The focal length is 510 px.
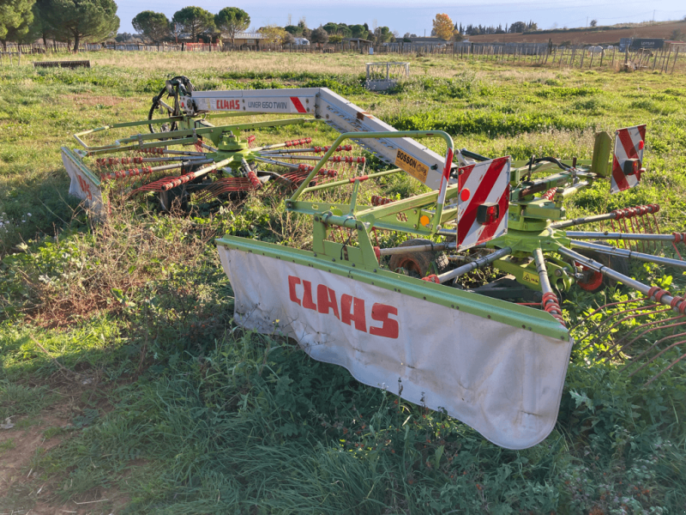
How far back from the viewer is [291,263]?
358cm

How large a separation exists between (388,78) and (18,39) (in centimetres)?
4732

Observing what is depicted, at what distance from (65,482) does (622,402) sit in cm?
319

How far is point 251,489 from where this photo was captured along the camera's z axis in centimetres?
277

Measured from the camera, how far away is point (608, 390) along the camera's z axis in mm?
2990

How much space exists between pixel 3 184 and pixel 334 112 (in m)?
5.87

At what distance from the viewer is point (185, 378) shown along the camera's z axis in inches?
143

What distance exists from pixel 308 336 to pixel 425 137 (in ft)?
29.1

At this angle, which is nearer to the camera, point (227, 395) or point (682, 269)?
point (227, 395)

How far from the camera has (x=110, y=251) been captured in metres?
5.02

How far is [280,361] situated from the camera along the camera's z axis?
11.7ft

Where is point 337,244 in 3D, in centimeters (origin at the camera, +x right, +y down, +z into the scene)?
(-4, -9, 338)

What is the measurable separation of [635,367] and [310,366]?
82.7 inches

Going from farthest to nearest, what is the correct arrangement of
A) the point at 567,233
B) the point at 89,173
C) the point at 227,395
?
the point at 89,173 > the point at 567,233 > the point at 227,395

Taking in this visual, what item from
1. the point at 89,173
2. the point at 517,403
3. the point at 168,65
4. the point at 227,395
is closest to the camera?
the point at 517,403

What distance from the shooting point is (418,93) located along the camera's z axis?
1886 centimetres

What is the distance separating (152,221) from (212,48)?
62527 mm

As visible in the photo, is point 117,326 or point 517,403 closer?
point 517,403

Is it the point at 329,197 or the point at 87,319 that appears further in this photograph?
the point at 329,197

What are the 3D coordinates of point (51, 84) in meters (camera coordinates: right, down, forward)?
(-11.36, -6.72, 19.78)

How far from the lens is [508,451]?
9.42ft

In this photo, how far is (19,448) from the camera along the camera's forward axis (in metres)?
3.16

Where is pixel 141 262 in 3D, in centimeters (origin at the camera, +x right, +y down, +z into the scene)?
(-200, 5, 506)
